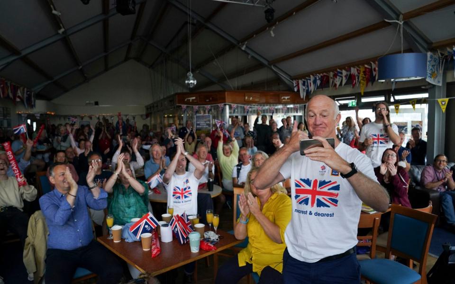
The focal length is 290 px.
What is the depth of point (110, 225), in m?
2.562
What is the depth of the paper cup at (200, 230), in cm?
246.5
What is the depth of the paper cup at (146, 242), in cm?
221.7
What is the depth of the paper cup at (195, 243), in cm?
218.9
